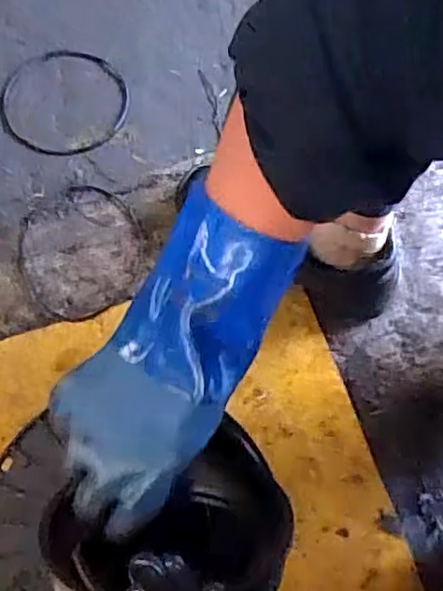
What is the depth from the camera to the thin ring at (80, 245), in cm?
72.7
